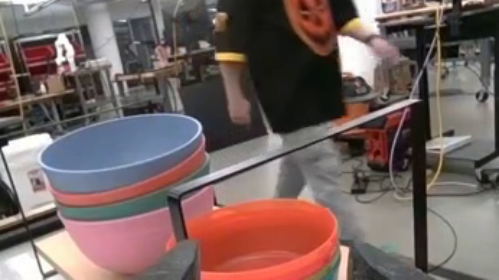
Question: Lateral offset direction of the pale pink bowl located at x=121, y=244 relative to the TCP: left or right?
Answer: left

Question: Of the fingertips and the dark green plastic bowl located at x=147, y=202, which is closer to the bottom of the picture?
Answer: the fingertips

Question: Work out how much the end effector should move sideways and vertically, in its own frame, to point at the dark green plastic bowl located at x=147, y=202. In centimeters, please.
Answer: left 8.1 cm, down 9.9 cm

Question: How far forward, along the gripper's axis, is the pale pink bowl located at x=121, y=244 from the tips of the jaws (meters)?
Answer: 0.265 m

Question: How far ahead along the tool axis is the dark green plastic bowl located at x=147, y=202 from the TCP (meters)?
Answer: 0.265 m

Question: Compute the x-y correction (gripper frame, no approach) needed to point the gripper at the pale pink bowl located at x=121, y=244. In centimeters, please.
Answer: left 10.6 cm, down 13.8 cm

